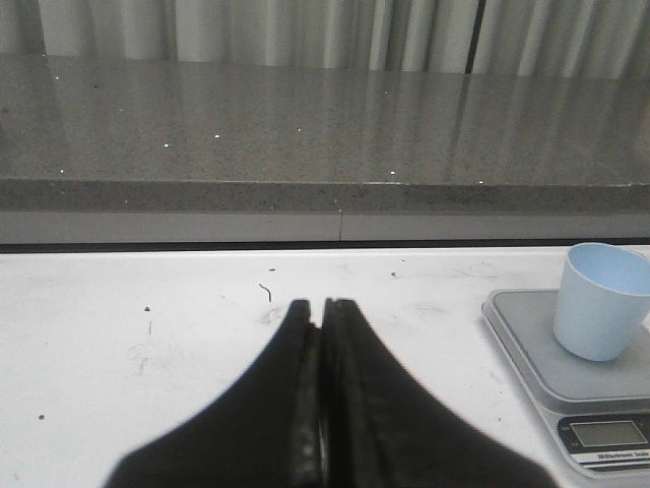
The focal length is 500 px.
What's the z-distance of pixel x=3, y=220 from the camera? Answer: The depth is 57.4 centimeters.
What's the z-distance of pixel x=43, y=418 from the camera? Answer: The depth is 39.5 centimeters.
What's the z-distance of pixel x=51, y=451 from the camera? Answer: The depth is 37.1 centimeters.
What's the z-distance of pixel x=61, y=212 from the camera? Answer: The depth is 57.7 centimeters.
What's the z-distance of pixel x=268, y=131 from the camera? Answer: The depth is 73.2 centimeters.
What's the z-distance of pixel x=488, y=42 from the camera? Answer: The depth is 104.9 centimeters.
